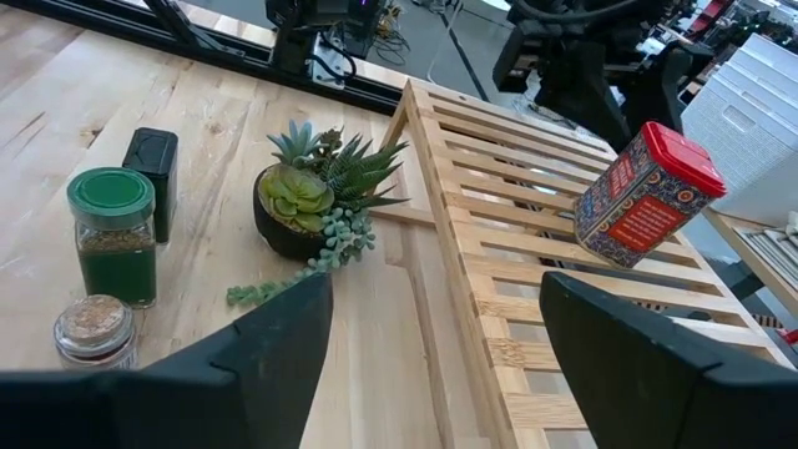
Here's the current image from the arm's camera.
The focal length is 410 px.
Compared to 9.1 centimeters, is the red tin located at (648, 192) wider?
no
